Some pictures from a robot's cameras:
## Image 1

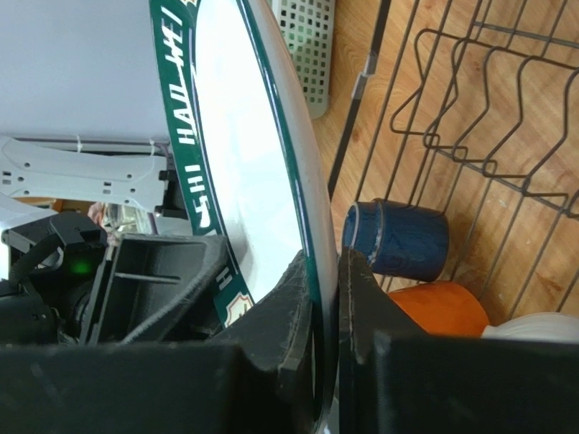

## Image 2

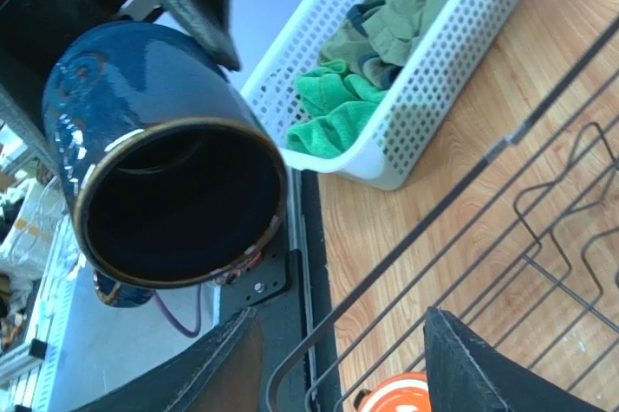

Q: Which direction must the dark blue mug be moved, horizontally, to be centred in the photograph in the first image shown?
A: left
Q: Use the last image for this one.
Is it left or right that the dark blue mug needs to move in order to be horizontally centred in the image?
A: right
